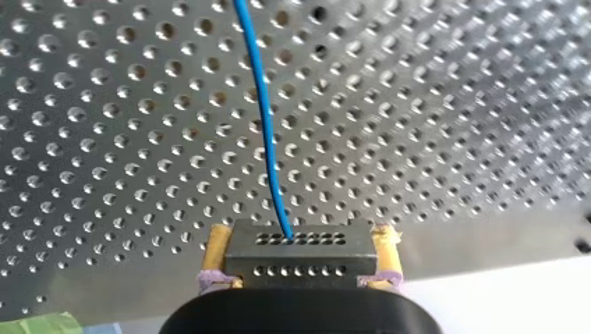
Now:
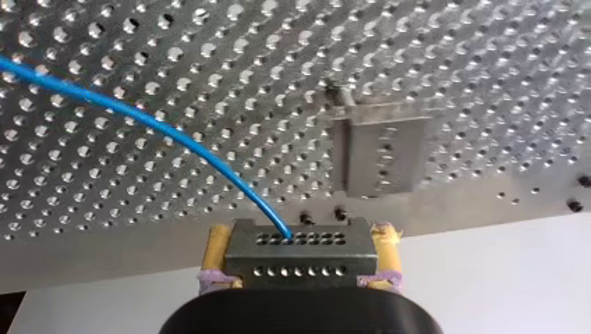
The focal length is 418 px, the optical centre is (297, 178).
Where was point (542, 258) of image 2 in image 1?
out of view
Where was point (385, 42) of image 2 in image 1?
out of view
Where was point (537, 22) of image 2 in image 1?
out of view
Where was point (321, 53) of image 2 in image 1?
out of view
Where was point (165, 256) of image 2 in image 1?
[428, 262]
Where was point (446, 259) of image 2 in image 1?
out of view
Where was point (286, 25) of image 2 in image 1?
out of view
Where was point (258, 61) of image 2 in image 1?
out of view
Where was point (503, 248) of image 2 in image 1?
out of view
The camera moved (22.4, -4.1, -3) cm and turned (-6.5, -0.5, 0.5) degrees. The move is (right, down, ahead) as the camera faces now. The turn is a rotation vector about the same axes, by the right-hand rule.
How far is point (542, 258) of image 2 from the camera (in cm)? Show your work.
Same point in image 1: out of view, so can't triangulate
Estimated depth ≈ 47.6 cm
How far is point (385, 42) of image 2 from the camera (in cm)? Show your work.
Same point in image 1: out of view, so can't triangulate
Estimated depth ≈ 26.8 cm
